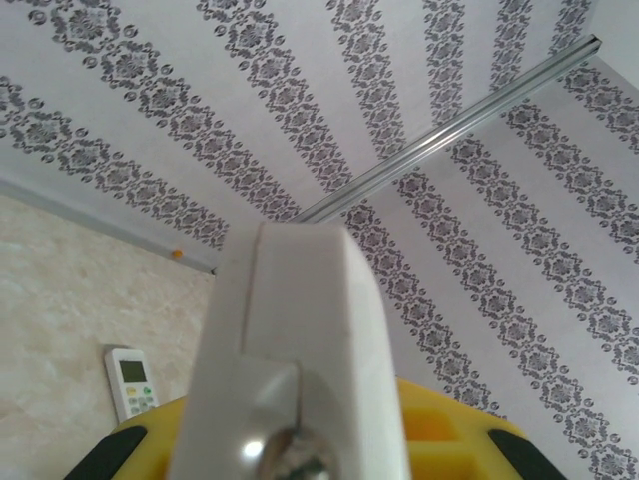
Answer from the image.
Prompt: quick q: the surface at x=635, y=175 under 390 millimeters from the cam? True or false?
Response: False.

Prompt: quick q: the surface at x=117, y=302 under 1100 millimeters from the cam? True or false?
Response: True.

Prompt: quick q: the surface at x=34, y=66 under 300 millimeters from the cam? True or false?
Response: False.

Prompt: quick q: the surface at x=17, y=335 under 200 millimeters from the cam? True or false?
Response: False.

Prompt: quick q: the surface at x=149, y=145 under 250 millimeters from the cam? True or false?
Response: False.

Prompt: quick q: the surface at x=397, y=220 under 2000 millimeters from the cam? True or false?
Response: True.

